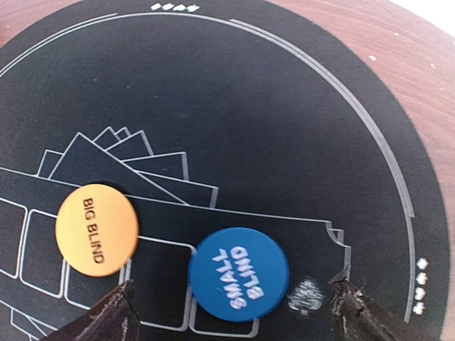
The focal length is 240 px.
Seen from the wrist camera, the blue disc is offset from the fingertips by 0.2 cm to the right.
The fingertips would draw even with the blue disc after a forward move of 2.0 cm.
